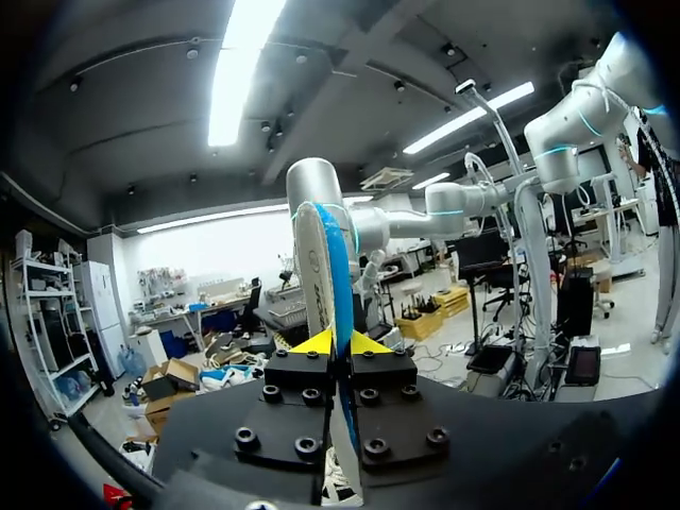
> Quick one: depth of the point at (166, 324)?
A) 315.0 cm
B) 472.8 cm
A
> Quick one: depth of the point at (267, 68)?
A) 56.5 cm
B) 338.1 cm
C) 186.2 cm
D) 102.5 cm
C
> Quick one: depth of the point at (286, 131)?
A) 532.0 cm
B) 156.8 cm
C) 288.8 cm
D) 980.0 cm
C
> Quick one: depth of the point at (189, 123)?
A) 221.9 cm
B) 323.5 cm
A
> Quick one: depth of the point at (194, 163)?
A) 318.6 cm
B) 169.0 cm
A
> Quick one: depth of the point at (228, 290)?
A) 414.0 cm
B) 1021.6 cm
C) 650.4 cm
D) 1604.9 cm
A
